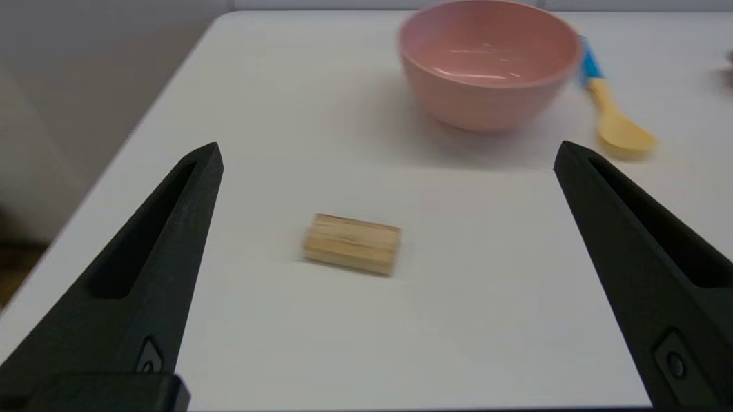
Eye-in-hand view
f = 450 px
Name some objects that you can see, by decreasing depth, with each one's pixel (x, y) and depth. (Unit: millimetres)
1. yellow spoon: [620, 136], 371 mm
2. wooden block: [369, 247], 293 mm

